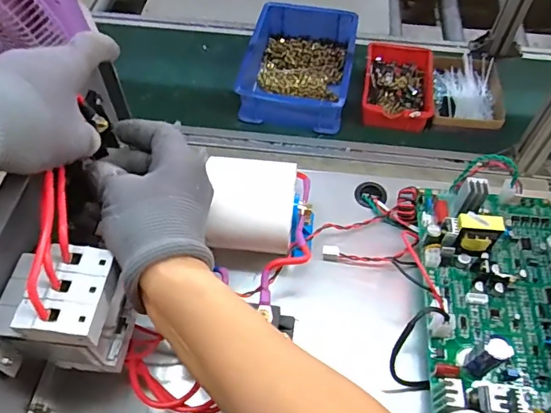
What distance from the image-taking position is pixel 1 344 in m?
0.28

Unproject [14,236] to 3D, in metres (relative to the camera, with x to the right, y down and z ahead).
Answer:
(-0.159, 0.018, 0.288)

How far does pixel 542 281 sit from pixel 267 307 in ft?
0.72

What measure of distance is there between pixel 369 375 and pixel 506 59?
3.022ft

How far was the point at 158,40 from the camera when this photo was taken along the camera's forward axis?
1078 mm

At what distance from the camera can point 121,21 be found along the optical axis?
3.619ft

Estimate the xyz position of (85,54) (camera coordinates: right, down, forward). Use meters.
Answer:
(-0.120, -0.096, 0.297)

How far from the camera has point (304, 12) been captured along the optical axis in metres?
1.02

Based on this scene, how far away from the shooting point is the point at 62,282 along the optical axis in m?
0.27

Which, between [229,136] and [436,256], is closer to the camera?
[436,256]

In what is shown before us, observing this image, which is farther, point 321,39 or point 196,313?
point 321,39

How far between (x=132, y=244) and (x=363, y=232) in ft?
0.74

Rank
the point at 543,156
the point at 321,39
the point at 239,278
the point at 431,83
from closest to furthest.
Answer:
1. the point at 239,278
2. the point at 543,156
3. the point at 431,83
4. the point at 321,39

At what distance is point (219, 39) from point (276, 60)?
151mm

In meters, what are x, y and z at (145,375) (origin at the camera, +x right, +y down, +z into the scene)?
(-0.089, 0.115, 0.323)

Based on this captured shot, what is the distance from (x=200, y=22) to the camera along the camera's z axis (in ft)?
3.69

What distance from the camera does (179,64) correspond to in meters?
1.07

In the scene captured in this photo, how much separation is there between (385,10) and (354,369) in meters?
1.00

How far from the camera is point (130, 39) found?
1.08 meters

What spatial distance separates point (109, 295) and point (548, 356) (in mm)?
307

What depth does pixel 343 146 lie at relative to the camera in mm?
911

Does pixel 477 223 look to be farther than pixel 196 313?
Yes

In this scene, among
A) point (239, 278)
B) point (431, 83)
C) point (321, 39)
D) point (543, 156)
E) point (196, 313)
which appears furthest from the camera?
point (321, 39)
